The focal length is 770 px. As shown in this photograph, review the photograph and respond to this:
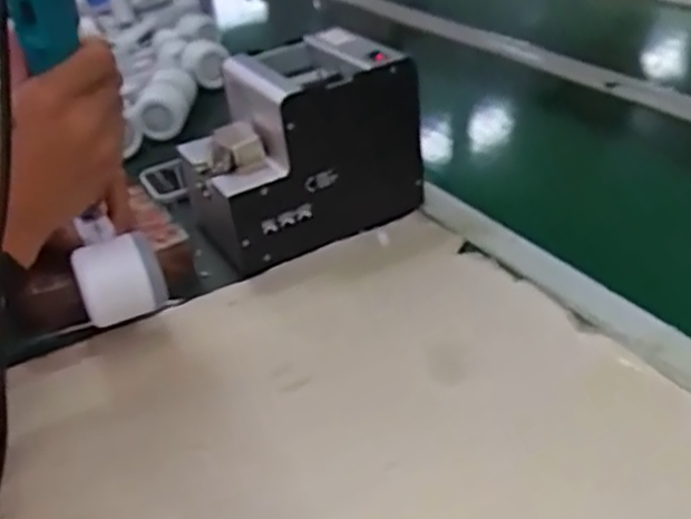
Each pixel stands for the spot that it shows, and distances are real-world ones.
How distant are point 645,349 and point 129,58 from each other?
647 millimetres

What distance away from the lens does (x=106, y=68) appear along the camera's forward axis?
0.453 metres

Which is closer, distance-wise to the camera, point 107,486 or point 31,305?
point 107,486

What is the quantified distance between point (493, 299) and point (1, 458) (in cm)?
35.1

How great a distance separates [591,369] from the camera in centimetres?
49.5

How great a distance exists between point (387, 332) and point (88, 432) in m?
0.215

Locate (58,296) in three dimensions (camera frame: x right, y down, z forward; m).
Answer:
(-0.211, 0.028, 0.565)

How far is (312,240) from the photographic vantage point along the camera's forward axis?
648mm

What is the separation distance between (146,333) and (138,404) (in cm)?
6.7

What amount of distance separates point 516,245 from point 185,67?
477 millimetres

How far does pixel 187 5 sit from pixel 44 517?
2.596 ft

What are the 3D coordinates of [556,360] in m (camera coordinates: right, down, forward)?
(0.139, 0.067, 0.511)

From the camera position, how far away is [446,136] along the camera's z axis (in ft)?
5.811

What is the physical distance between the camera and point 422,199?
69.4 centimetres

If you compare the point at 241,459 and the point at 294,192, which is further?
the point at 294,192

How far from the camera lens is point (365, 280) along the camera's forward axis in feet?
2.022

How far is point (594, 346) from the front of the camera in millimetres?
517

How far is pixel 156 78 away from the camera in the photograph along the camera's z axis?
0.869m

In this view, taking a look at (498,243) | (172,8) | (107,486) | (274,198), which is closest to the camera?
(107,486)

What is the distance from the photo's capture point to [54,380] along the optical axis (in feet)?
1.772

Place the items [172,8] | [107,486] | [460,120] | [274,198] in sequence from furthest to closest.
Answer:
1. [460,120]
2. [172,8]
3. [274,198]
4. [107,486]

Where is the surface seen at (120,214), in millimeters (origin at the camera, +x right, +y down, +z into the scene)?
(-181, -36, 618)
